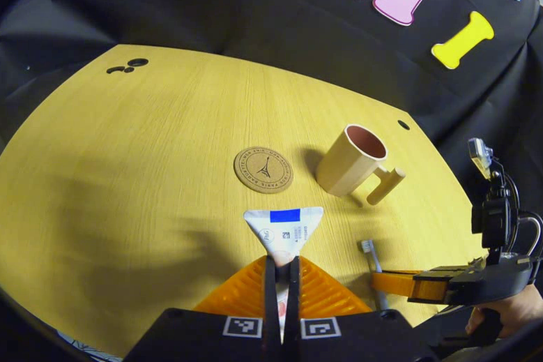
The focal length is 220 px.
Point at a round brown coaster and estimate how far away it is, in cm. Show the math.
Position in the image: (262, 167)
Opposite edges: (236, 156), (290, 183)
Span in the image = √((290 - 236)² + (183 - 156)²) = 60 px
Actual span ≈ 9.1 cm
Distance = focal length · actual span / span in the image = 220 · 9.1 / 60 = 33.4 cm
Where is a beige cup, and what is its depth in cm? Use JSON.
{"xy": [355, 157], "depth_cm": 28.9}
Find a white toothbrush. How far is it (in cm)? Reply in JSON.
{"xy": [367, 242], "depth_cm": 29.3}
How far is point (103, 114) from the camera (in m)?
0.271
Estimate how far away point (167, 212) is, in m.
0.224
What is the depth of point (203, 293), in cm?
17.8
